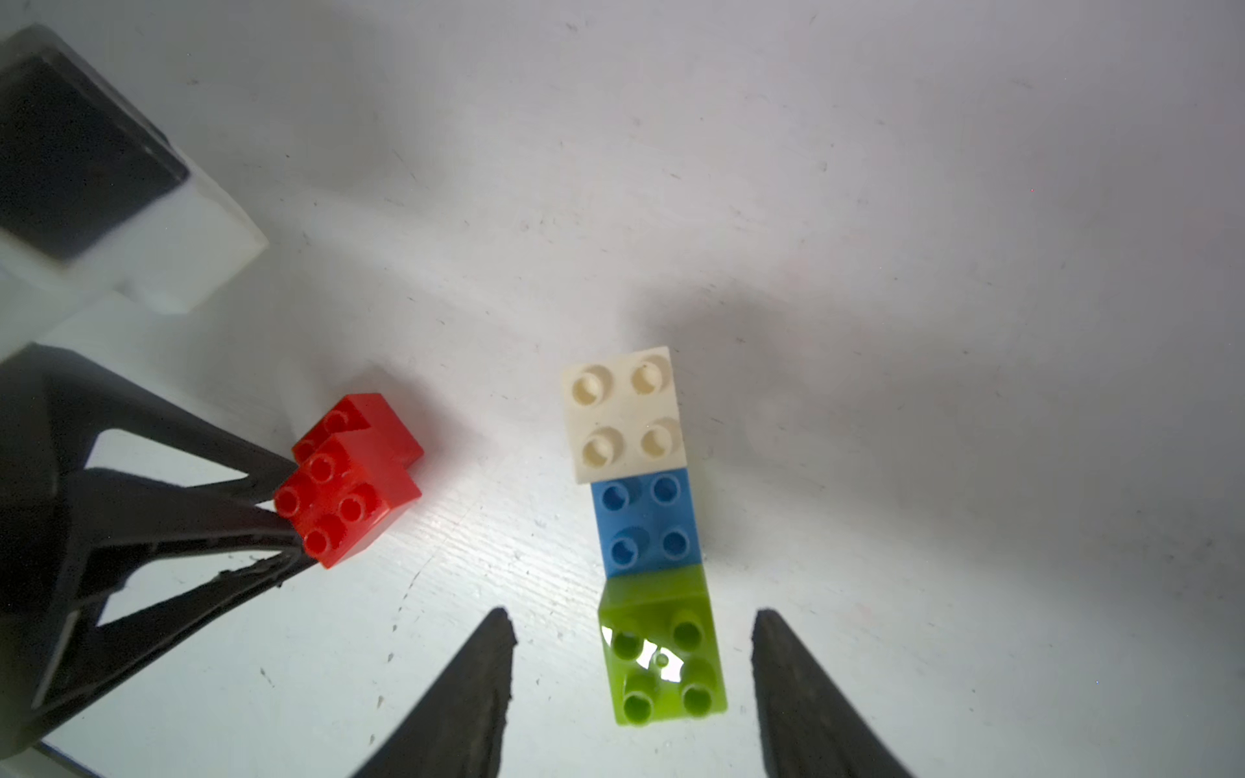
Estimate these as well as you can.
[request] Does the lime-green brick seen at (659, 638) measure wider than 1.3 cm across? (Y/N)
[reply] Y
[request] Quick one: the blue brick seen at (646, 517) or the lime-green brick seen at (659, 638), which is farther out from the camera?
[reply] the blue brick
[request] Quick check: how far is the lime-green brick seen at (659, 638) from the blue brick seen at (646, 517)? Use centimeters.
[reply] 3.2 cm
